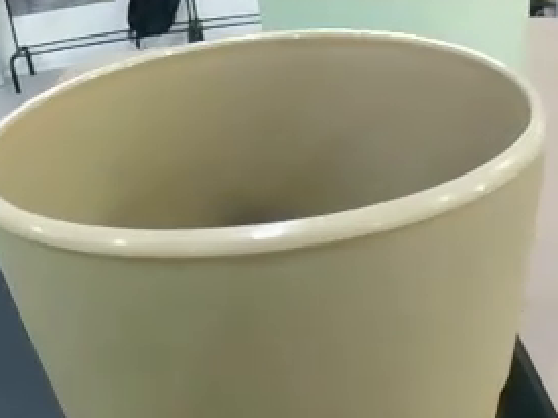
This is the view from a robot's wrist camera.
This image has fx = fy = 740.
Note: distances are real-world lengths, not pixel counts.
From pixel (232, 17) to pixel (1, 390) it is 3.858 m.
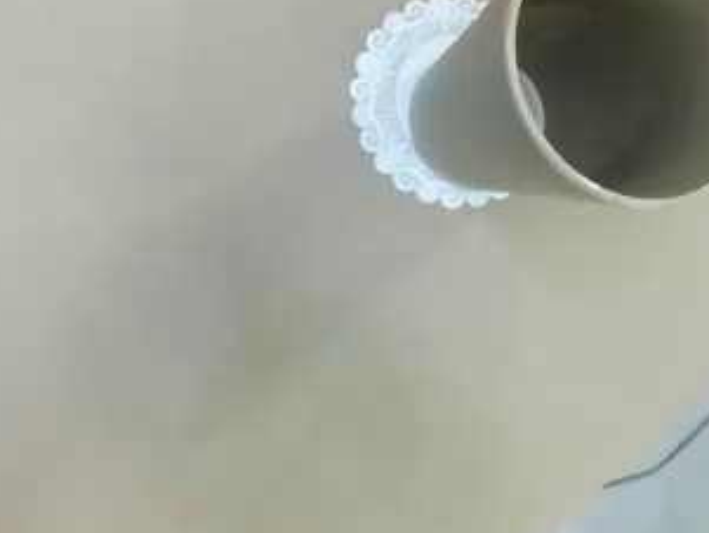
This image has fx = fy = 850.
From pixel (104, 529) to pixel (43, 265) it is 0.123 m.
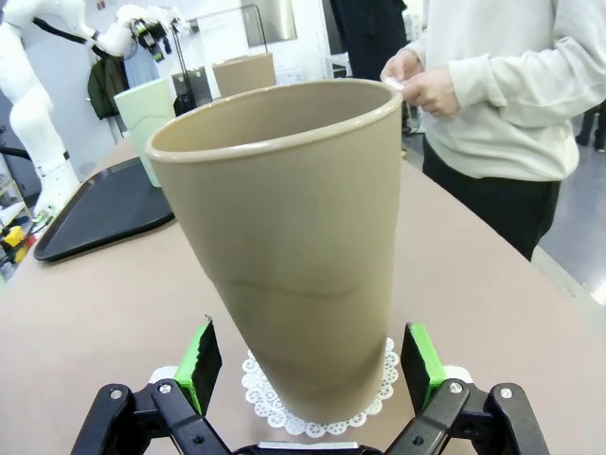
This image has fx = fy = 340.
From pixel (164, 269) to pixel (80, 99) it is 4.496 m.
